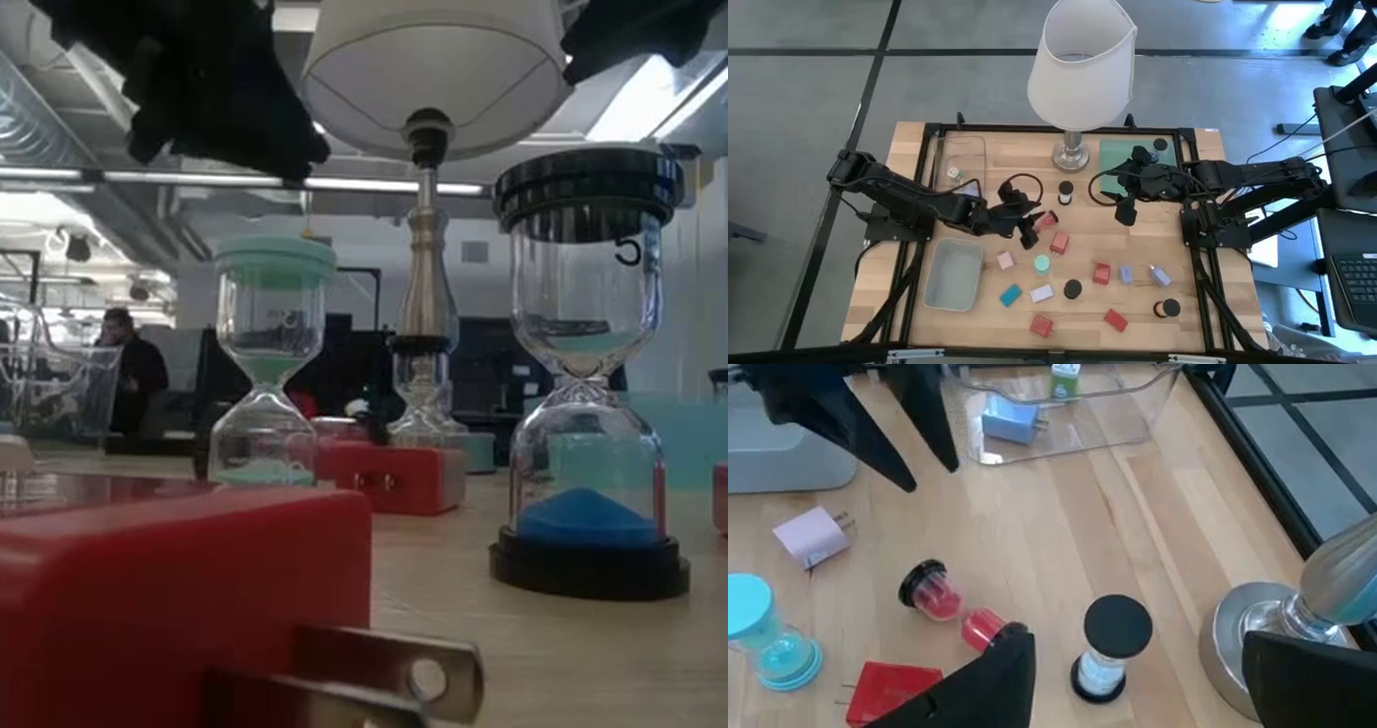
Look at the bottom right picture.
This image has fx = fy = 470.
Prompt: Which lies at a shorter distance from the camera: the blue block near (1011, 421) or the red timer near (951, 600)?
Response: Looks like the red timer.

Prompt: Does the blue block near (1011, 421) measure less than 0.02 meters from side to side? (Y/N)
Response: N

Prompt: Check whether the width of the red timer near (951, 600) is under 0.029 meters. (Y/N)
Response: N

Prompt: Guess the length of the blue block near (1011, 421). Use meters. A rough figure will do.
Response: That's around 0.06 meters.

